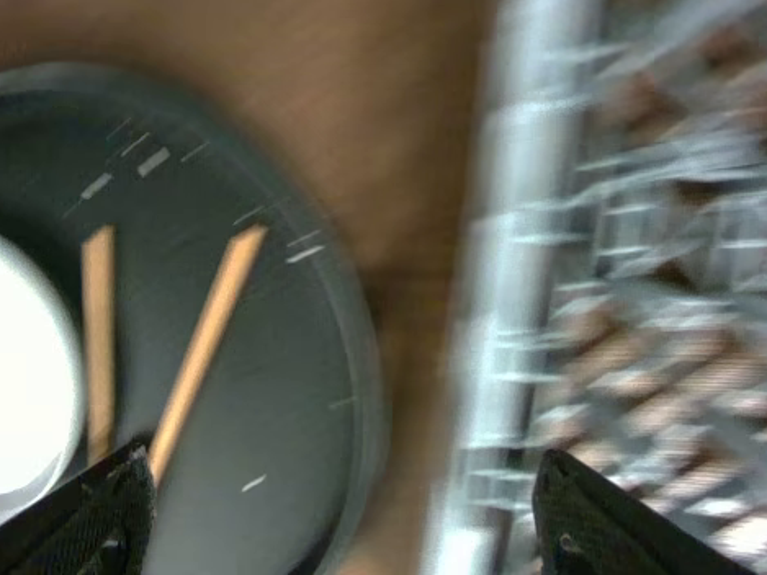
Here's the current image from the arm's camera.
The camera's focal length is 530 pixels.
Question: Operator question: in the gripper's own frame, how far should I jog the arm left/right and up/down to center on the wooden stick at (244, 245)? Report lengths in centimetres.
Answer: Left: 5.2 cm / down: 3.4 cm.

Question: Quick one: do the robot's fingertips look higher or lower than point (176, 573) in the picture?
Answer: Higher.

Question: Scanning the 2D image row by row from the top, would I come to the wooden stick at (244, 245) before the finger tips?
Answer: Yes.

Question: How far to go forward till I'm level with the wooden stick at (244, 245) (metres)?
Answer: 0.203 m.

